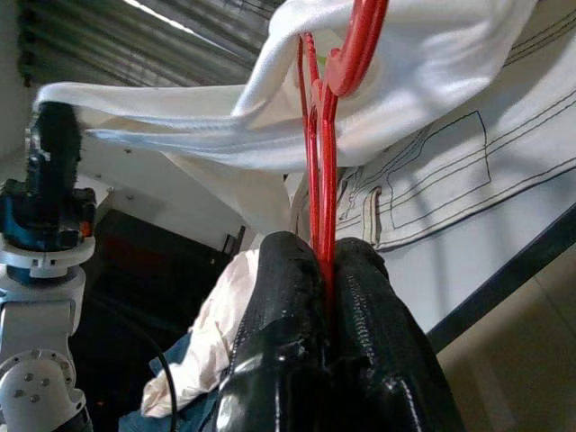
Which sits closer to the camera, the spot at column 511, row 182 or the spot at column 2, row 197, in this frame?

The spot at column 511, row 182.

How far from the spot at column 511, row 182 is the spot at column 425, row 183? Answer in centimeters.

6.5 centimetres.

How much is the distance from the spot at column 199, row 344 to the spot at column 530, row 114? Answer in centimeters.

73.0 centimetres.

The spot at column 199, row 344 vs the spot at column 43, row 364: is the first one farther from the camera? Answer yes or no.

Yes.

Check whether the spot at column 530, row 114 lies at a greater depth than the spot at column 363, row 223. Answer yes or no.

No.

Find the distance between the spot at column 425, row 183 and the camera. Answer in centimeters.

25.4 centimetres.

